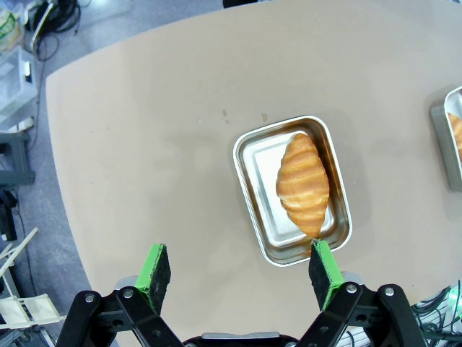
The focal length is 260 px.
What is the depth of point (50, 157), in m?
1.260
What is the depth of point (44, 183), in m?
1.274
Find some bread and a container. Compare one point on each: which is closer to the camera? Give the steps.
Bread: pixel (302, 184), depth ≈ 33.1 cm
Container: pixel (258, 151), depth ≈ 36.9 cm
Depths: 33.1 < 36.9
Answer: bread
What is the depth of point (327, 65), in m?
0.356
